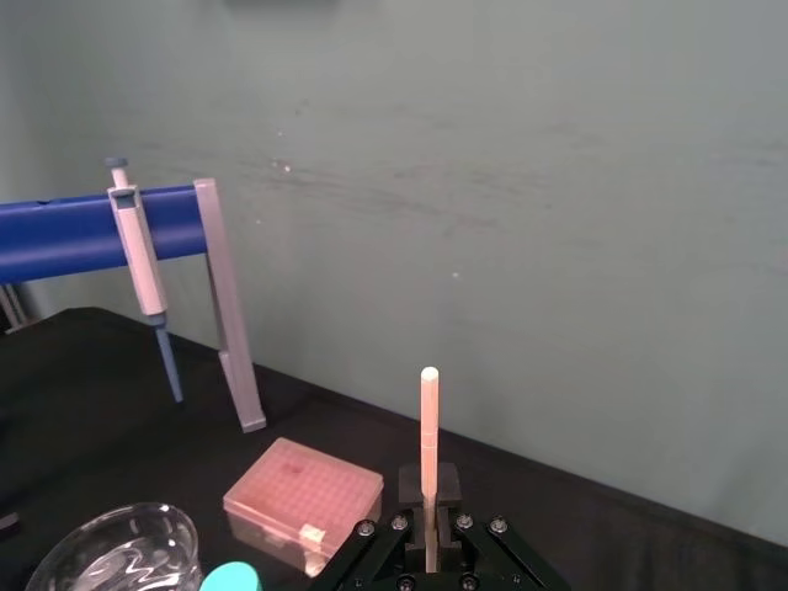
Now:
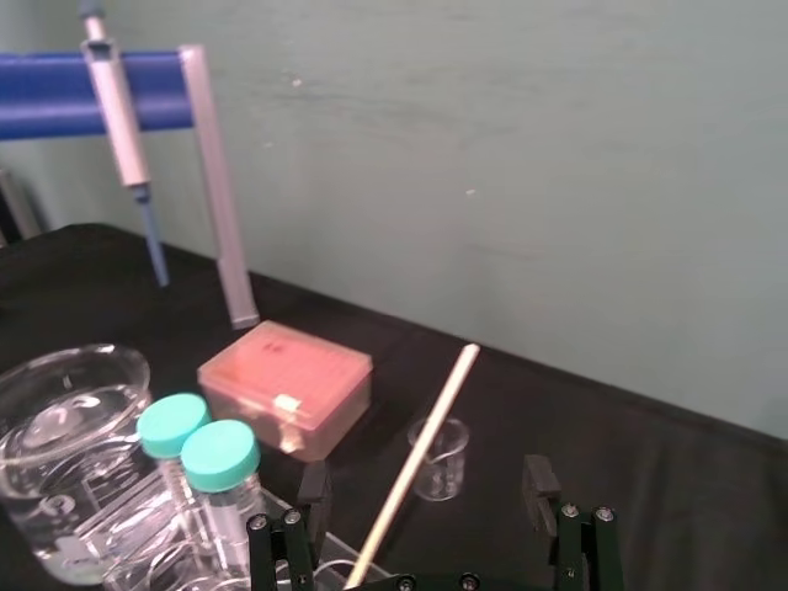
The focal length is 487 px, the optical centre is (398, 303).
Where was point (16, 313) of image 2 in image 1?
[23, 421]
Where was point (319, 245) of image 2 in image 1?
[308, 315]
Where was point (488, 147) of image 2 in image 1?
[471, 236]
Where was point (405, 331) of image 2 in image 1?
[406, 429]
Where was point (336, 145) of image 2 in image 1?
[326, 227]
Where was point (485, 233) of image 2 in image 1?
[470, 311]
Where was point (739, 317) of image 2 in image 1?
[704, 392]
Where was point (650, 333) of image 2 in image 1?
[625, 404]
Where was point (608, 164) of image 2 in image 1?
[583, 256]
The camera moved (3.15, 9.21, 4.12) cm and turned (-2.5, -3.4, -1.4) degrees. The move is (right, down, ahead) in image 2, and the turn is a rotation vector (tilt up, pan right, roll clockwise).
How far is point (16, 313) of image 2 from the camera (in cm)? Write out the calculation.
In image 1: (23, 421)
Lens distortion: small
With the camera's turn undone = (23, 421) rotated by (2.5, 3.4, 1.4) degrees = (68, 386)
Disparity in y = 386 - 313 = 73 px
Pixels from centre = 386 - 303 = 83 px
Depth = (focal length · move down - pixels from centre · move ahead) / disparity = (487 · 9.21 - 83 · 4.12) / 73 = (4485.27 - 341.96) / 73 = 4143.31 / 73 = 56.8 cm
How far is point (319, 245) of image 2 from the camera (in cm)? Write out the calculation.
In image 1: (308, 315)
Lens distortion: small
With the camera's turn undone = (308, 315) rotated by (2.5, 3.4, 1.4) degrees = (338, 292)
Disparity in y = 292 - 245 = 47 px
Pixels from centre = 292 - 303 = -11 px
Depth = (focal length · move down - pixels from centre · move ahead) / disparity = (487 · 9.21 - (-11) · 4.12) / 47 = (4485.27 - (-45.32)) / 47 = 4530.59 / 47 = 96.4 cm
